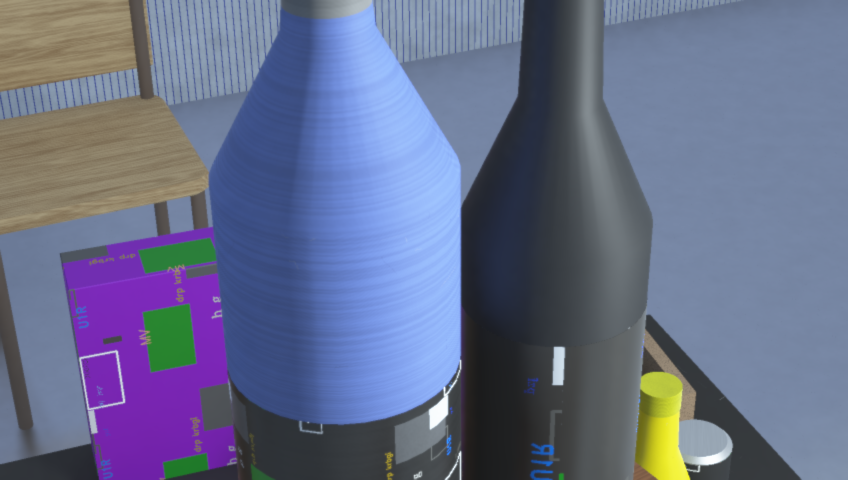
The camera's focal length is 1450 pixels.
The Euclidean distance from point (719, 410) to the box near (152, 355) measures 0.52 meters.
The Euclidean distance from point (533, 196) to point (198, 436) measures 0.78 meters.
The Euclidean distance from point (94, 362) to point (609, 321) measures 0.72 meters.
